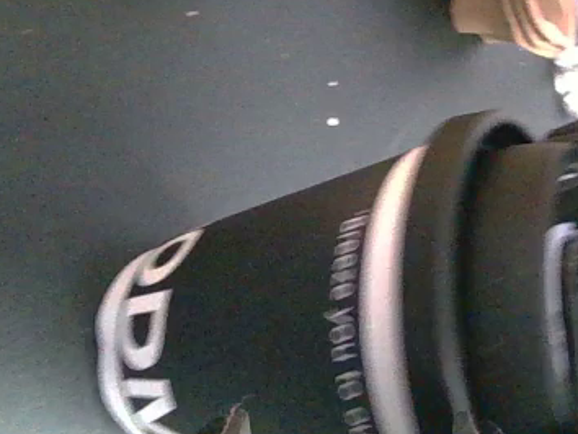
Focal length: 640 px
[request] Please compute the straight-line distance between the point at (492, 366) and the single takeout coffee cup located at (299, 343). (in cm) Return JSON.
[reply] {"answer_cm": 3.5}
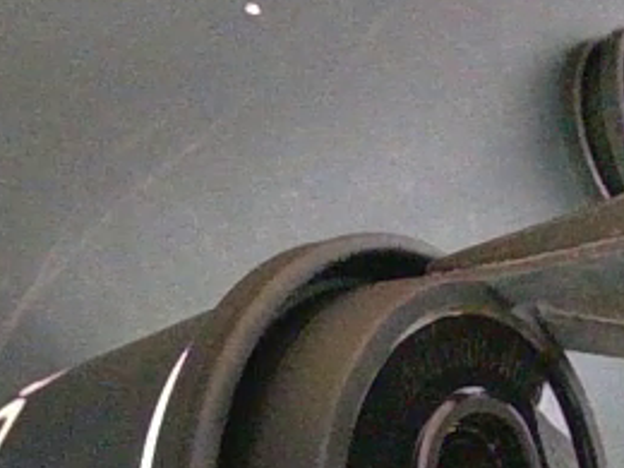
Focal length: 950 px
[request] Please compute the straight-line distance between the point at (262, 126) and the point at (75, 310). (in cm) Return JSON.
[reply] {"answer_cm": 8.5}
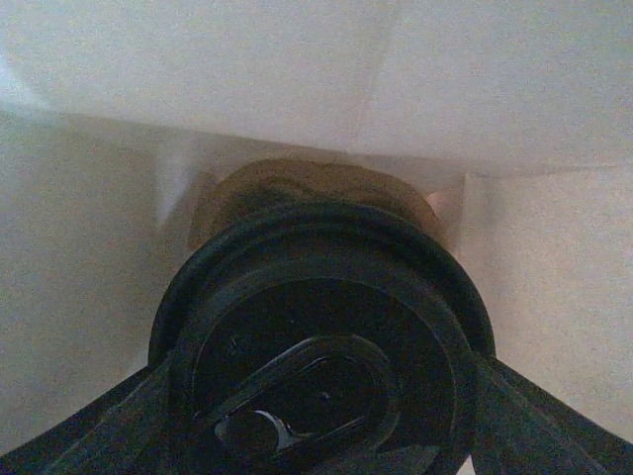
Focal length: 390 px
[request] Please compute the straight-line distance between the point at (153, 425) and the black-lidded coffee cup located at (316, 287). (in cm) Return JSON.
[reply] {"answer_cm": 4.1}
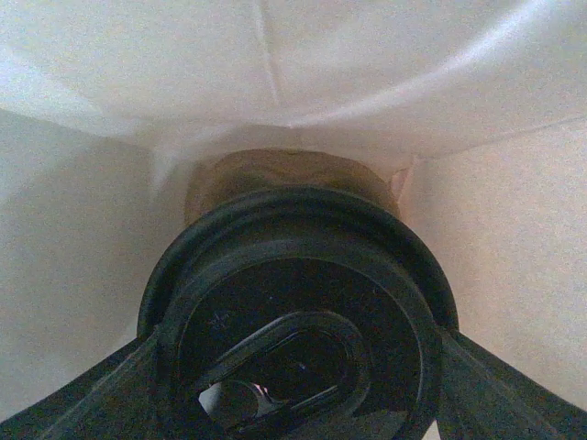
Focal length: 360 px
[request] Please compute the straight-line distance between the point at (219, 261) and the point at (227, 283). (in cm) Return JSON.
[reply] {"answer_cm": 0.6}
